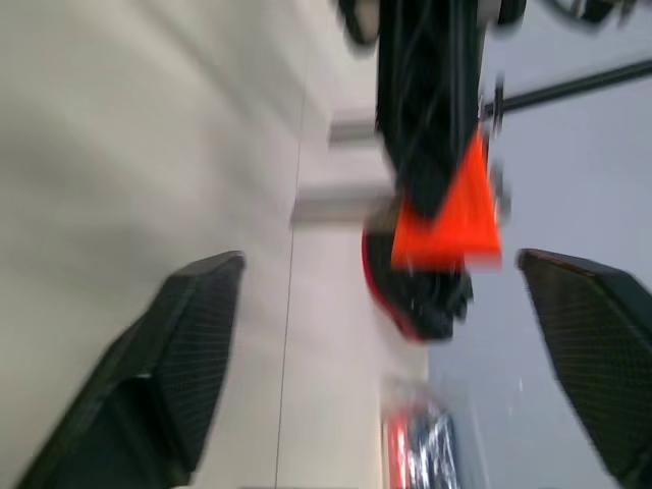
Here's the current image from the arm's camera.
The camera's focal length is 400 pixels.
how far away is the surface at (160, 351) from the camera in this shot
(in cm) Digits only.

6.1

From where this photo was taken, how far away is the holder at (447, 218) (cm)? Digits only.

11.4

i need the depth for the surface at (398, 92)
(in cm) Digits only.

10.1

